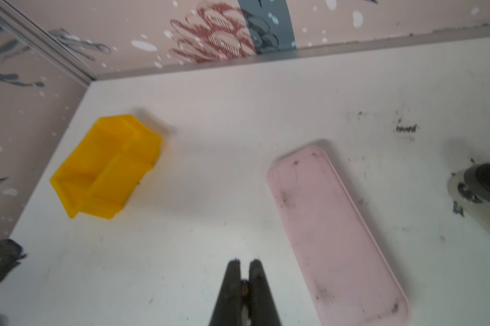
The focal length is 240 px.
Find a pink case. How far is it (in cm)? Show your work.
Pixel: (357, 293)
Opposite edges: (297, 260), (369, 231)
Span in the image = sqrt((369 - 297)^2 + (260 - 231)^2) = 78 px
Real span: about 8.8 cm
Distance = focal length * real span / span in the image = 240 * 8.8 / 78 = 27.1 cm
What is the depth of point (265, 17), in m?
0.457
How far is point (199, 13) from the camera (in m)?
0.484
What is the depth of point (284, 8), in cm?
43.6
